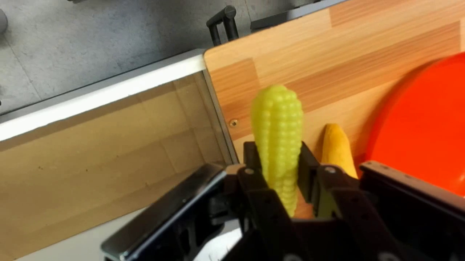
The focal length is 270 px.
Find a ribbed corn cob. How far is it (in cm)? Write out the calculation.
Pixel: (277, 105)
Edge pixels: (257, 149), (299, 151)
Apparent span = sqrt((299 - 257)^2 + (151 - 149)^2) = 42 px
Real span: about 2.3 cm
Depth = focal length * real span / apparent span = 270 * 2.3 / 42 = 14.8 cm
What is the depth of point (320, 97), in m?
0.251
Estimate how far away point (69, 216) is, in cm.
33.5
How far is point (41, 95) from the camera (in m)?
0.730
